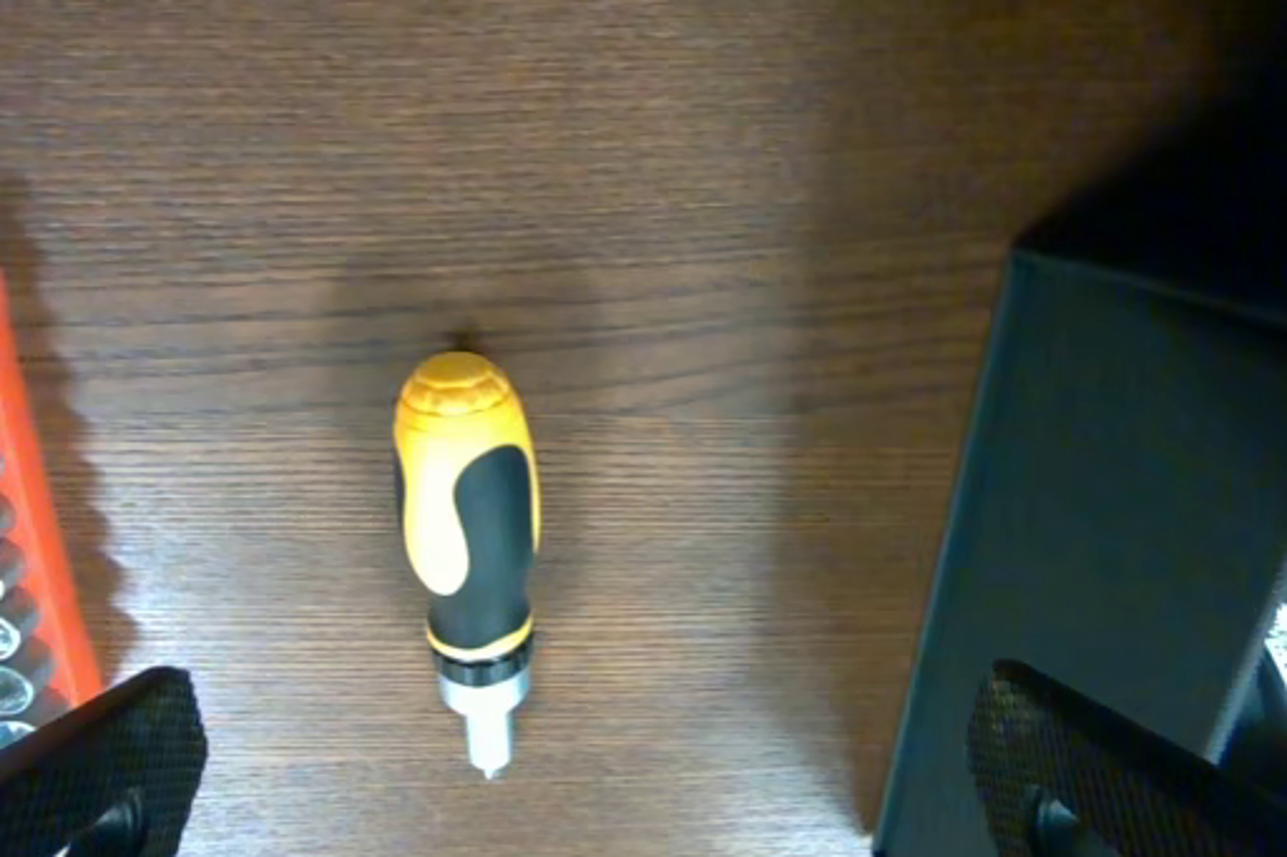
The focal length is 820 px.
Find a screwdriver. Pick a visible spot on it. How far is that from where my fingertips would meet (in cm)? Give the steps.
Where the fingertips would meet: at (583, 708), depth ≈ 9.5 cm
Screwdriver: at (463, 441), depth ≈ 15.8 cm
Forward = object depth − fingertip depth = 15.8 − 9.5 = 6.3 cm
Right of the fingertips ≈ -2.4 cm
Down from the fingertips ≈ -3.0 cm
Straight-line distance = √(forward² + right² + down²) = √(6.3² + (-2.4)² + (-3.0)²) = 7.4 cm
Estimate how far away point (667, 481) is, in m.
0.197
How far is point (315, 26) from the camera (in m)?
0.159
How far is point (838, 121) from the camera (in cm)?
17.1
